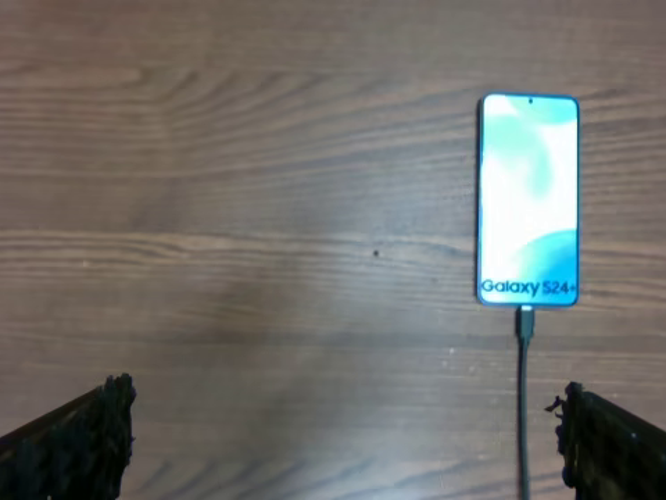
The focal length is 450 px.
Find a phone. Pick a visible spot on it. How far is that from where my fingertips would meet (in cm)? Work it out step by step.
Where the fingertips would meet: at (346, 410), depth ≈ 9.5 cm
Phone: at (530, 138), depth ≈ 33.2 cm
Ahead = object depth - fingertip depth = 33.2 - 9.5 = 23.7 cm
Right of the fingertips ≈ 13.4 cm
Down from the fingertips ≈ -11.7 cm
Total distance = √(ahead² + right² + down²) = √(23.7² + 13.4² + (-11.7)²) = 29.6 cm
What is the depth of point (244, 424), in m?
0.322
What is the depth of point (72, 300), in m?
0.320
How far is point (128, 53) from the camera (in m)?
0.331
